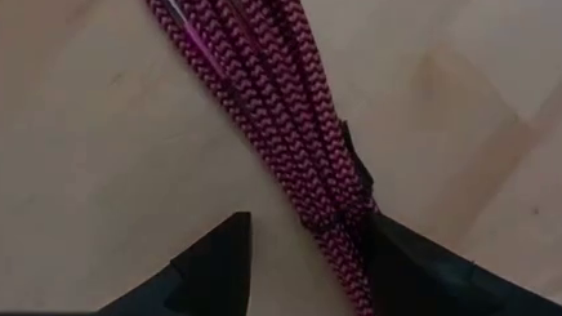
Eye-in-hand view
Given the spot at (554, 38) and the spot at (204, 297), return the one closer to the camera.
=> The spot at (204, 297)
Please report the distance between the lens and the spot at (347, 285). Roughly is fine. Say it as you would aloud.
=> One hundred thirteen millimetres
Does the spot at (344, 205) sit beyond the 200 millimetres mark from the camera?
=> No
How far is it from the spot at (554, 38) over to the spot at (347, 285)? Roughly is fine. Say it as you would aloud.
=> One hundred five millimetres
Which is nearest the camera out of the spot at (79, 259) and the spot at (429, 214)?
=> The spot at (79, 259)
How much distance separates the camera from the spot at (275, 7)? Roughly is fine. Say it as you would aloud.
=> One hundred seven millimetres
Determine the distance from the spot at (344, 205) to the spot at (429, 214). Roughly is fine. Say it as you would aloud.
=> Thirty-two millimetres
